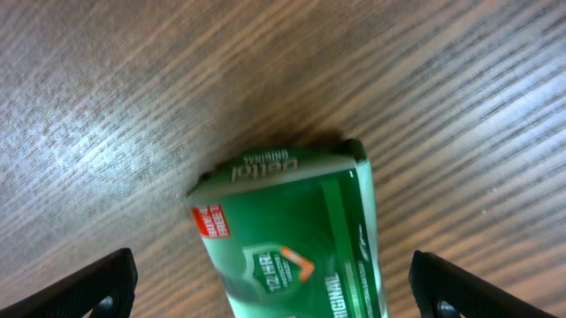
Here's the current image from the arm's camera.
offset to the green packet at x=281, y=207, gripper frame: right 0 inches, up 1 inch, back 0 inches
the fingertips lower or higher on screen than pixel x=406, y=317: higher
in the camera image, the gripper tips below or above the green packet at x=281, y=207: below
